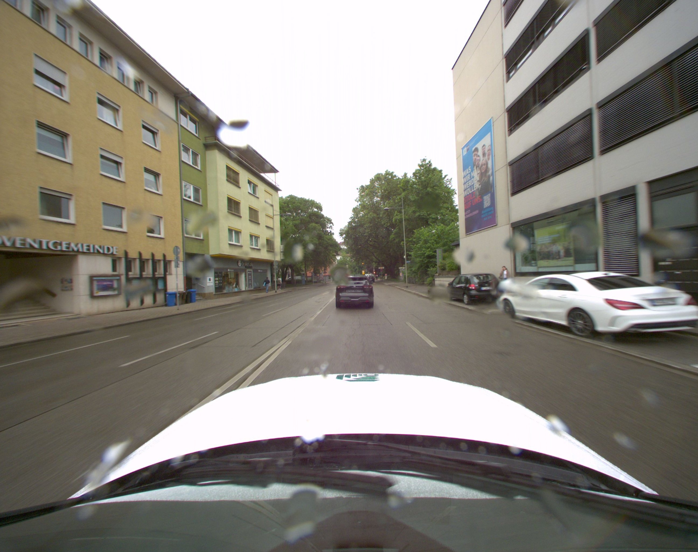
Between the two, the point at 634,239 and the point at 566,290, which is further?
the point at 634,239

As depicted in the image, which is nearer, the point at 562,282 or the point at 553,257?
the point at 562,282

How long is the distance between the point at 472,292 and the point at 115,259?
1944 cm

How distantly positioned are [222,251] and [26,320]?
12350mm

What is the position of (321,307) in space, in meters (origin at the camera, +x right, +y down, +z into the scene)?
(-1.55, 1.55, 12.50)

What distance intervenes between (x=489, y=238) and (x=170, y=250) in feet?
71.8

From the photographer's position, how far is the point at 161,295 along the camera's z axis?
17489 millimetres

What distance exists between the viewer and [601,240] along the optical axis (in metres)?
10.1

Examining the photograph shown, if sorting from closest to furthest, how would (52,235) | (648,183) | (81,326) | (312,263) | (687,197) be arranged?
(687,197) → (648,183) → (81,326) → (52,235) → (312,263)

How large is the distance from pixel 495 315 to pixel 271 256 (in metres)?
27.2

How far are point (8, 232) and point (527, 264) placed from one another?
24757mm

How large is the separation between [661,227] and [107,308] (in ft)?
79.0

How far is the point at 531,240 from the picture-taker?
15449 mm

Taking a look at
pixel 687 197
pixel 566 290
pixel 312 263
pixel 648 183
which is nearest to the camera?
pixel 566 290

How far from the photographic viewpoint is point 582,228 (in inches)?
605

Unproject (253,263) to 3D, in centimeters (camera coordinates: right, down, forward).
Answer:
(-1130, -122, 2933)

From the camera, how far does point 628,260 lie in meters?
9.46

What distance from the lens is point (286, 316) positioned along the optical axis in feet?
32.8

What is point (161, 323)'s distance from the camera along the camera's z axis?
10560mm

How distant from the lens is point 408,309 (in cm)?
1164

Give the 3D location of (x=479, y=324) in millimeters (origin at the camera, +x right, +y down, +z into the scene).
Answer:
(3720, 1454, 7746)

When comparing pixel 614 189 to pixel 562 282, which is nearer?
pixel 562 282

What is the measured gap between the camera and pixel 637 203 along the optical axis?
8.77 metres
